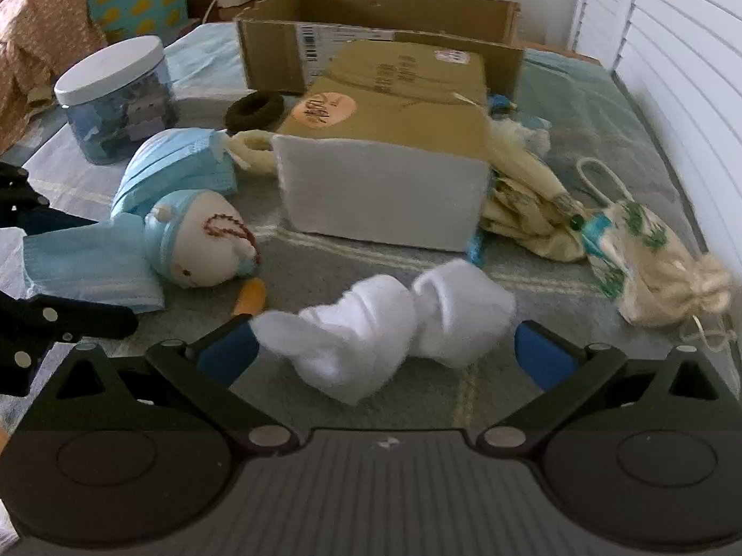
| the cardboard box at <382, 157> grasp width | 90 mm |
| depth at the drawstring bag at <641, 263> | 155 mm |
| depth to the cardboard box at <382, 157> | 165 mm |
